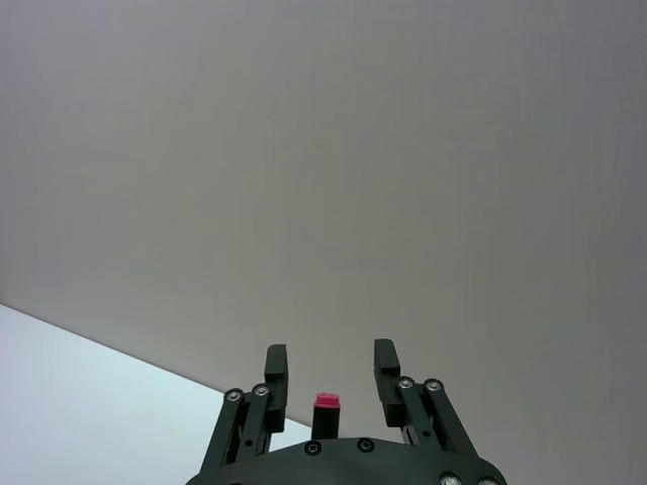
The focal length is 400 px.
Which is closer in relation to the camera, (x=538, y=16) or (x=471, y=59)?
(x=538, y=16)

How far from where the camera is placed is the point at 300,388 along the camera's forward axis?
0.388 metres

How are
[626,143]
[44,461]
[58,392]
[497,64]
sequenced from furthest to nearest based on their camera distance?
1. [58,392]
2. [44,461]
3. [497,64]
4. [626,143]

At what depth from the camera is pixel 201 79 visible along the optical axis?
0.359 m

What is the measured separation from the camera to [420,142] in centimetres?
27.3

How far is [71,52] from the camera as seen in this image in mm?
439

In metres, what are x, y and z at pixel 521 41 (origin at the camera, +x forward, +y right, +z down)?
(0.229, 0.116, -0.117)

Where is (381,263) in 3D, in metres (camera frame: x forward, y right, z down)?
(0.311, 0.047, 0.016)

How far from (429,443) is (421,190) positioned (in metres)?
0.193

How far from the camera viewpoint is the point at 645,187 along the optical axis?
0.705ft

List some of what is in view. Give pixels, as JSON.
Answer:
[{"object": "red cap", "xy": [326, 404]}]

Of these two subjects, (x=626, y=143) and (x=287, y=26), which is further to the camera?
(x=287, y=26)

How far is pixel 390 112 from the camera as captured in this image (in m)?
0.279

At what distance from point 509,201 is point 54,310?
67.2cm

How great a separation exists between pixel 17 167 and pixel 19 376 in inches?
11.86

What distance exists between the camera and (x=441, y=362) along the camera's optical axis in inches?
11.95

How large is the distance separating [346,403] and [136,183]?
321 millimetres

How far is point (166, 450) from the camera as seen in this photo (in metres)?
0.366
